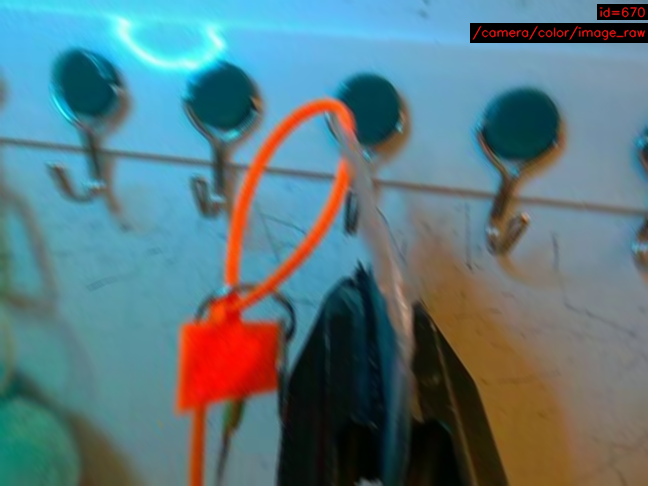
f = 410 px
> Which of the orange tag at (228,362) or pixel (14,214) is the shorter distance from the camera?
the orange tag at (228,362)
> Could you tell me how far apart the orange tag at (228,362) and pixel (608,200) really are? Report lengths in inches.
4.6 inches
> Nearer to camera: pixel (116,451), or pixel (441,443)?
pixel (441,443)
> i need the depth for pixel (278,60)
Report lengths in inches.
5.0 inches
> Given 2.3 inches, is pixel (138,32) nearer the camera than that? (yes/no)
no
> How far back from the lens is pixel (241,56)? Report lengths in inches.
5.0 inches
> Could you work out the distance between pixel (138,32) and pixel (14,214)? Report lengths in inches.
3.0 inches
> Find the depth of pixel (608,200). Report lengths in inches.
4.7 inches
